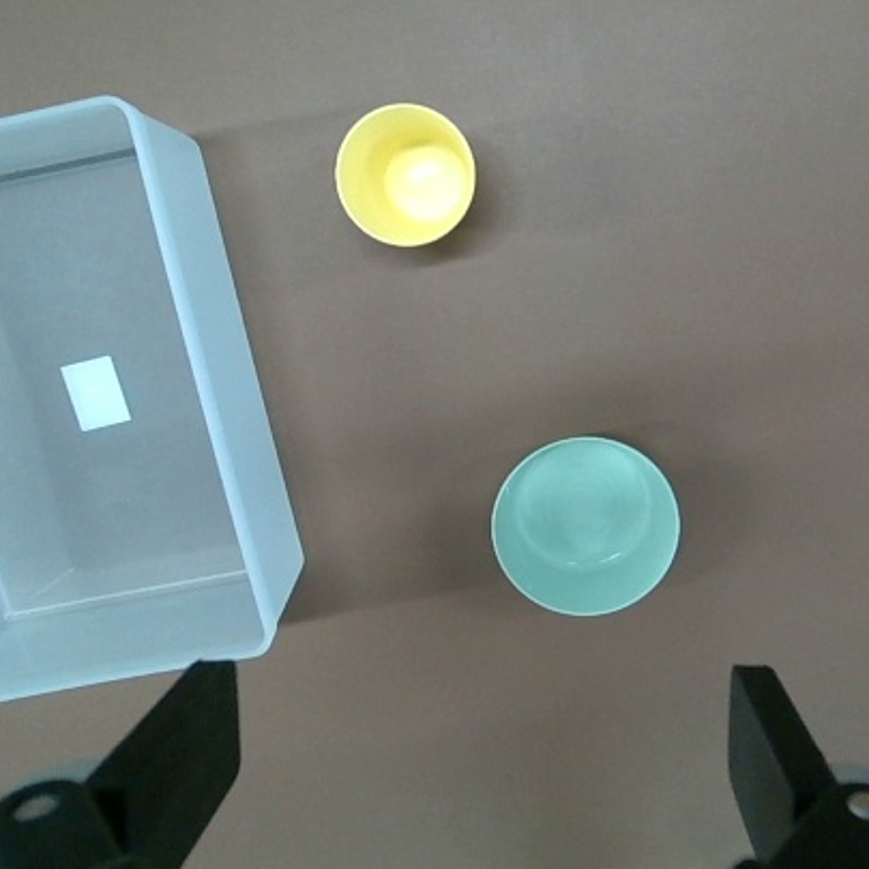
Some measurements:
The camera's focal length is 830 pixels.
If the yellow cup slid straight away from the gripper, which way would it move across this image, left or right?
left
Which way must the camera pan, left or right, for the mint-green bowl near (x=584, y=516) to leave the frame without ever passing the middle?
left
